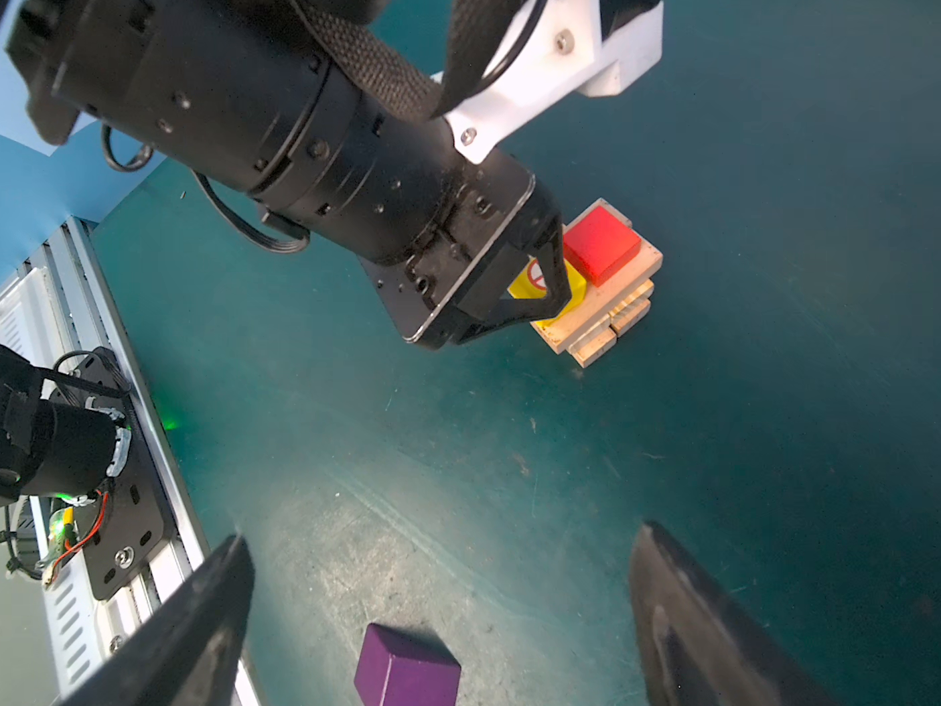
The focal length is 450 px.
**Question:** Quick sanity check: is the purple cube @ (407, 678) closer than 8 cm to the end effector tips? (Y/N)
**Answer:** N.

**Question:** What is the depth value of the red cube @ (603, 242)?
**Answer:** Its depth is about 24.2 cm.

**Question:** Looking at the image, how far left or right of the fingertips is the red cube @ (603, 242)?
**Answer:** Approximately 10.0 cm to the right.

**Question:** From the wrist camera's point of view, how high or low is the red cube @ (603, 242) relative to the gripper's aim?
**Answer:** Should be 0.3 cm up.

